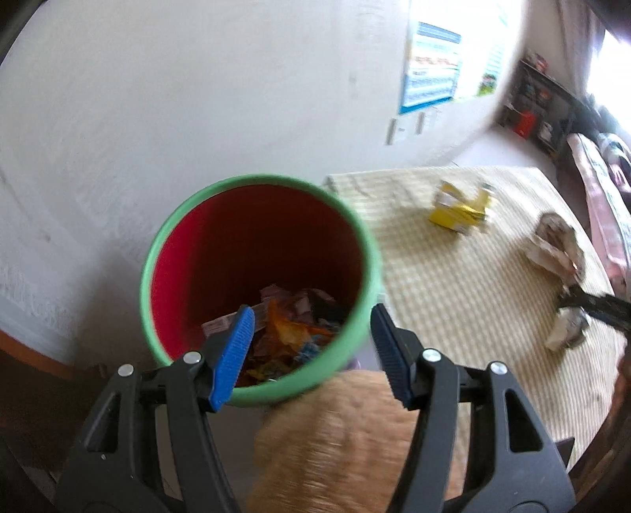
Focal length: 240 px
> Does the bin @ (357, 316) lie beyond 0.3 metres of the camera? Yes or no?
No
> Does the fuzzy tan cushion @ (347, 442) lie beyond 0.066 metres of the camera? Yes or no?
Yes
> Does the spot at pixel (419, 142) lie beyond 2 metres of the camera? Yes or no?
No
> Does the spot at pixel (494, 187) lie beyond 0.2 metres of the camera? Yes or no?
Yes
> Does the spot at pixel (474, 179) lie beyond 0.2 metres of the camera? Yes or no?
Yes
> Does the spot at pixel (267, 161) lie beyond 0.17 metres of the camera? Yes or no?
Yes
